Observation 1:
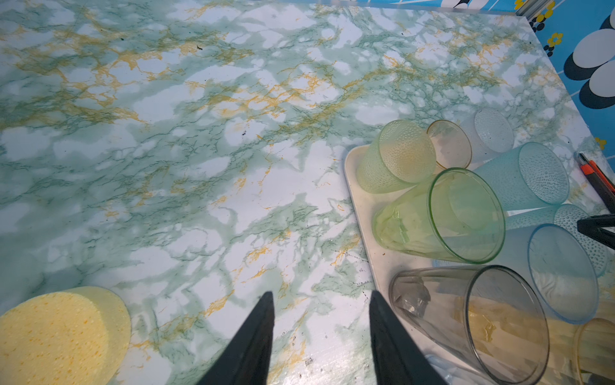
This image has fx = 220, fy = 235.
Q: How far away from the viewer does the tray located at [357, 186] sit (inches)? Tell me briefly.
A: Roughly 13 inches.
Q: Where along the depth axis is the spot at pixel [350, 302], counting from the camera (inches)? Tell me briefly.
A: 11 inches or so.
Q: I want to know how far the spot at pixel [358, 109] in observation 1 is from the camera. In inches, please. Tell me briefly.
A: 15 inches from the camera.
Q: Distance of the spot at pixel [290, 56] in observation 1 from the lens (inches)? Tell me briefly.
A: Looks like 15 inches.
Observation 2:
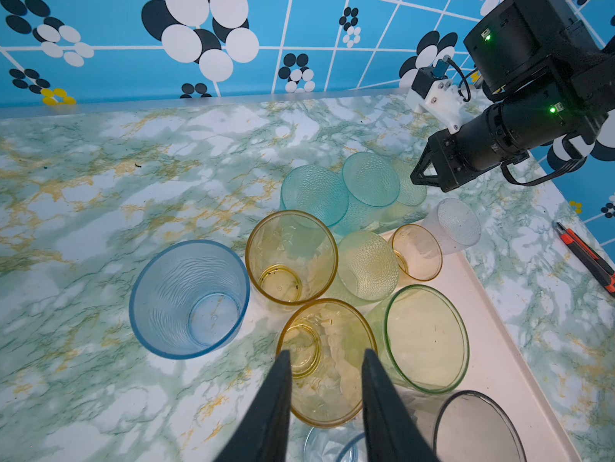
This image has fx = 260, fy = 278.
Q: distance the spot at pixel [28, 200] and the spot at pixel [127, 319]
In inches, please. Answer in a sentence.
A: It's about 8 inches.
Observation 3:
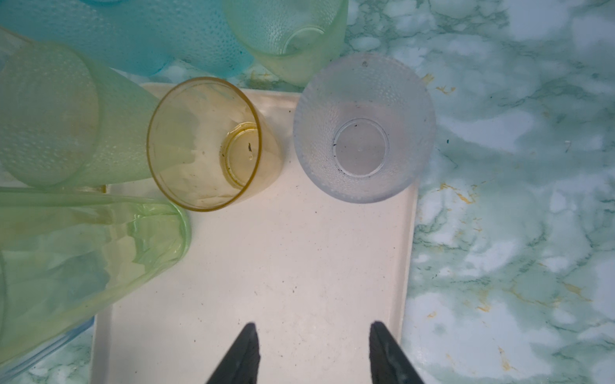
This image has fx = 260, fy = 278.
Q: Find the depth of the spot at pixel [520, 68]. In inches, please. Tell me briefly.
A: Maybe 8 inches.
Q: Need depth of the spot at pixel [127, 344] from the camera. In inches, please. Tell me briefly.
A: Maybe 10 inches.
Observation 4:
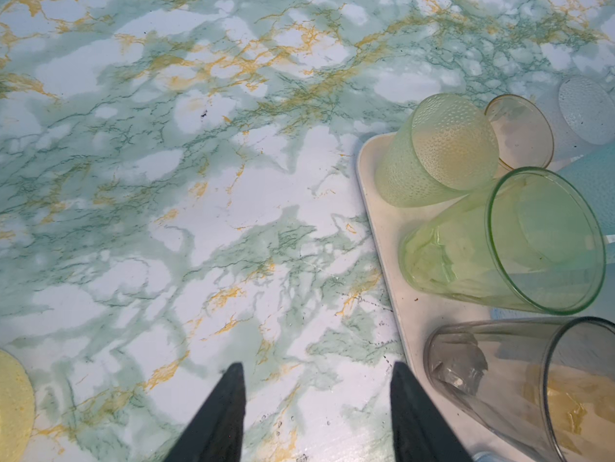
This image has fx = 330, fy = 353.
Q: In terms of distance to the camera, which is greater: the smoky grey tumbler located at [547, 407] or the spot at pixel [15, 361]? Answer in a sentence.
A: The spot at pixel [15, 361] is further away.
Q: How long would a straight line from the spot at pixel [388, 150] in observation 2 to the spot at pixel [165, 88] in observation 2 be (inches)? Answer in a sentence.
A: It's about 16 inches.
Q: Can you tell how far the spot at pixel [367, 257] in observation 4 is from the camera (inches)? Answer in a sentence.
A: It's 13 inches away.
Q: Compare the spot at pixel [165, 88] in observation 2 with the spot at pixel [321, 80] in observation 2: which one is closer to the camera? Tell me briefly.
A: The spot at pixel [165, 88] in observation 2, it seems.
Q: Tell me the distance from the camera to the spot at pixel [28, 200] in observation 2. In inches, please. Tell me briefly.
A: About 14 inches.
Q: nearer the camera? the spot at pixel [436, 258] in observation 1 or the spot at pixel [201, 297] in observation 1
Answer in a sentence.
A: The spot at pixel [436, 258] in observation 1 is closest.
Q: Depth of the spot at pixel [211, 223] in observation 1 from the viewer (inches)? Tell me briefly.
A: Roughly 11 inches from the viewpoint.
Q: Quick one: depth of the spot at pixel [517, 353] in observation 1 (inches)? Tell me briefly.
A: About 7 inches from the camera.
